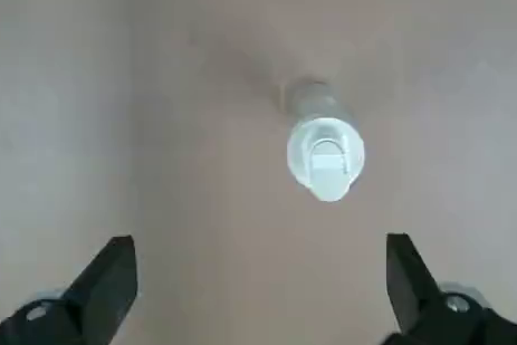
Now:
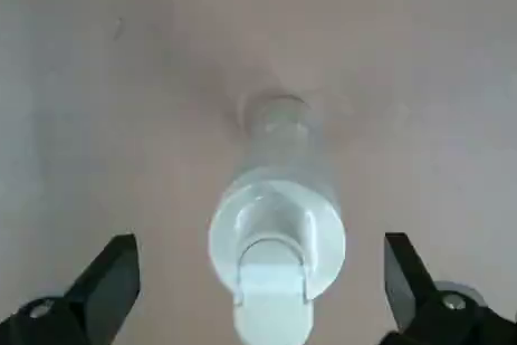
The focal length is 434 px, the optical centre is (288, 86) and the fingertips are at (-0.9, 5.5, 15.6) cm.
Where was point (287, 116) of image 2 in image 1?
[320, 93]
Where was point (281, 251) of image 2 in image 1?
[330, 147]
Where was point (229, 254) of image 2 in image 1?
[302, 162]
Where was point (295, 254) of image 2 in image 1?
[339, 148]
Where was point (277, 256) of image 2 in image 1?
[329, 149]
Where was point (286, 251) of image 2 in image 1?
[334, 147]
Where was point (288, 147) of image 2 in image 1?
[324, 110]
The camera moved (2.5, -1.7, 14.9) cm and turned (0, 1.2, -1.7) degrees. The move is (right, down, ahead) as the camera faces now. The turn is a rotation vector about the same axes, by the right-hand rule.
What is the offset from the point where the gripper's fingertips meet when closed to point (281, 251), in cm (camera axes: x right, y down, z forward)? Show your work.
Same point in image 1: (330, 147)
Lens distortion: small
Corrected for the turn = (330, 147) rotated by (0, -1.2, 1.7) degrees = (319, 148)
Parallax in y = 148 - 251 = -103 px
Pixels from centre = 148 - 86 = 62 px
Depth = (focal length · move down - pixels from centre · move ahead) / parallax = (434 · (-1.7) - 62 · 14.9) / (-103) = (-737.8 - 923.8) / (-103) = -1661.6 / (-103) = 16.1 cm
Right of the camera = (x - centre x) · depth / focal length = (281 - 288) · 16.1 / 434 = -0.3 cm
Down from the camera = (y - centre y) · depth / focal length = (251 - 86) · 16.1 / 434 = 6.1 cm
Offset = (right, down, depth) - fingertips = (-0.3, 6.1, 16.1) - (-0.9, 5.5, 15.6) = (0.6, 0.6, 0.5) cm
Between the fingers? yes
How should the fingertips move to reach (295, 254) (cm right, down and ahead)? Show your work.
Same point in image 1: (339, 148)
Lens distortion: small
Corrected for the turn = (339, 148) rotated by (0, -1.2, 1.7) degrees = (328, 149)
Parallax in y = 149 - 254 = -105 px
Pixels from centre = 149 - 86 = 63 px
Depth = (focal length · move down - pixels from centre · move ahead) / parallax = (434 · (-1.7) - 63 · 14.9) / (-105) = (-737.8 - 938.7) / (-105) = -1676.5 / (-105) = 16.0 cm
Right of the camera = (x - centre x) · depth / focal length = (295 - 288) · 16.0 / 434 = 0.3 cm
Down from the camera = (y - centre y) · depth / focal length = (254 - 86) · 16.0 / 434 = 6.2 cm
Offset = (right, down, depth) - fingertips = (0.3, 6.2, 16.0) - (-0.9, 5.5, 15.6) = (1.2, 0.7, 0.4) cm
Between the fingers? yes
